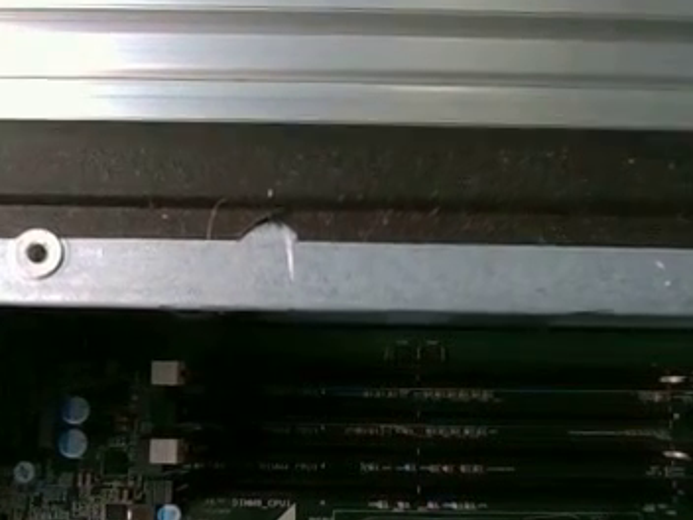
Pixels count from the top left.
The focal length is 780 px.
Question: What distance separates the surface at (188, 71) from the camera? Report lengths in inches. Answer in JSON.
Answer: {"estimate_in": 10.1}

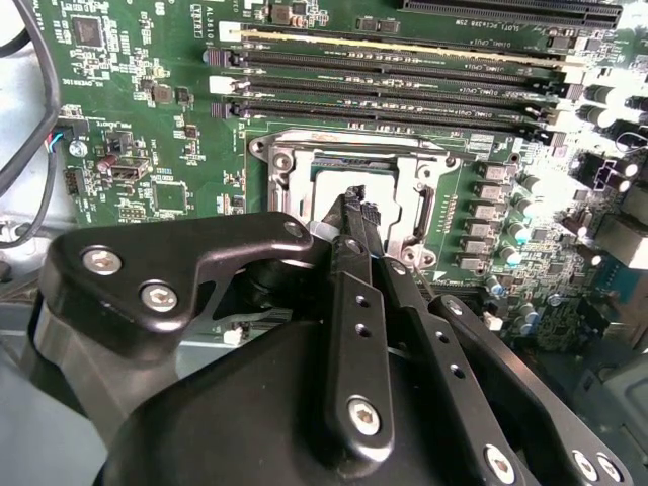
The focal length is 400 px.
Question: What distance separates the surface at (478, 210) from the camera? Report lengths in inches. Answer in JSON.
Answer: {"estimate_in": 8.0}

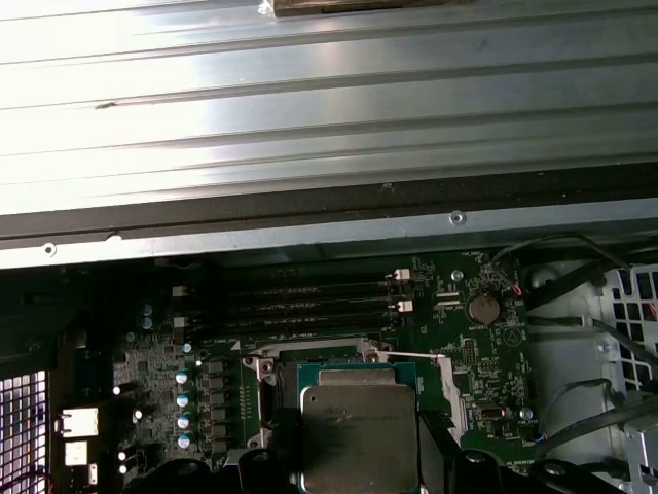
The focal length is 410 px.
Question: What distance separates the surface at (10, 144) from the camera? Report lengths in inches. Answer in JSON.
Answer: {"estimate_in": 12.8}

